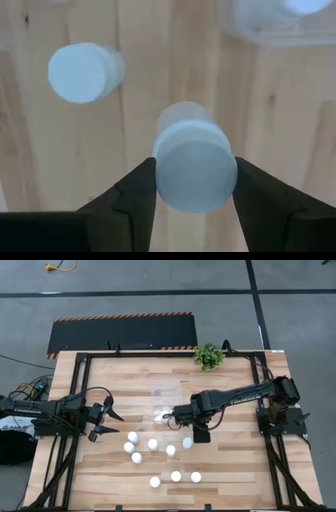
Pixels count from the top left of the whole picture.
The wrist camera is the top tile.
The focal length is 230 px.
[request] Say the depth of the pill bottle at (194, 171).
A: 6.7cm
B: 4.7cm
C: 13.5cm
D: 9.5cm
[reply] D
